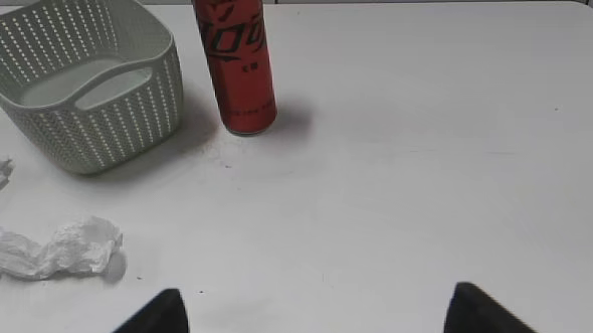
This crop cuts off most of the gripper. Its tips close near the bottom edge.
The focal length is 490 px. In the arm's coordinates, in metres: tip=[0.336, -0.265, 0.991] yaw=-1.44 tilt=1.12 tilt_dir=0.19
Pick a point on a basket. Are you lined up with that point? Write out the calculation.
Basket: pixel (92, 86)
Where the gripper would land if lowered straight down: below the image
Offset right in the image ≈ -0.183 m
Offset up in the image ≈ 0.272 m
Image right, in the arm's axes = (cos(yaw), sin(yaw)) = (cos(-1.44), sin(-1.44)) = (0.130, -0.991)
Image up, in the arm's axes = (-sin(yaw), cos(yaw)) = (0.991, 0.130)
Move = offset right * image right + offset up * image up = -0.183 * (0.130, -0.991) + 0.272 * (0.991, 0.130) = (0.246, 0.217) m
Goal = tip + move = (0.336, -0.265) + (0.246, 0.217) = (0.582, -0.048) m
Length of the move = sqrt(0.246^2 + 0.217^2) = 0.328 m
Lined up (within 0.02 m)? 0.328 >= 0.02, so no
